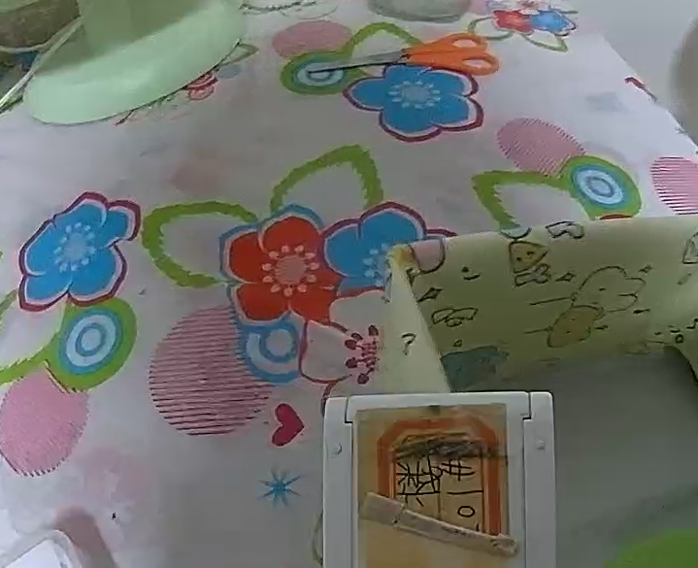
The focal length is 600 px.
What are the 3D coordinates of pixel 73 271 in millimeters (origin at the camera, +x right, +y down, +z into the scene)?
(-149, -15, 302)

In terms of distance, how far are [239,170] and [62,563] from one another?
0.742 feet

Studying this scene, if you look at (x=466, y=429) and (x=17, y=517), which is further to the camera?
(x=17, y=517)

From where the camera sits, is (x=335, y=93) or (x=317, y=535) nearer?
(x=317, y=535)

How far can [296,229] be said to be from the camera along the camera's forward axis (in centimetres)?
30.6

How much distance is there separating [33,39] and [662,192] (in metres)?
0.500

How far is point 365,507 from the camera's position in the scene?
10.1 cm

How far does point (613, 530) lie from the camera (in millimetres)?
201

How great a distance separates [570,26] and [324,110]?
23.0 cm

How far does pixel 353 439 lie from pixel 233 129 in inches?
11.46

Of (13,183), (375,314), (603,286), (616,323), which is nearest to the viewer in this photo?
(603,286)

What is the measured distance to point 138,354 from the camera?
0.268 metres

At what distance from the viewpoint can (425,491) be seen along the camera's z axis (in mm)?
100

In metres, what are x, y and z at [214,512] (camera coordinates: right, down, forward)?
(-0.056, 0.088, 0.223)

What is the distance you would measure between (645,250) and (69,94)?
1.243 ft

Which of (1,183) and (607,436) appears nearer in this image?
(607,436)

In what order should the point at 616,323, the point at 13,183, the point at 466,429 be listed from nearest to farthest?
the point at 466,429 < the point at 616,323 < the point at 13,183

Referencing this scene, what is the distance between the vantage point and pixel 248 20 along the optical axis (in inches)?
17.48

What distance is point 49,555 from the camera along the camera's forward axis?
177mm

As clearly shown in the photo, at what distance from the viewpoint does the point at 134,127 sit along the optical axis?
14.53 inches

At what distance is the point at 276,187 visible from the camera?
1.065 ft

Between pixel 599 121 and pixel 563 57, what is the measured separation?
0.260 ft

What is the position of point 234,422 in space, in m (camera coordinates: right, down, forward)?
(-0.049, 0.057, 0.245)
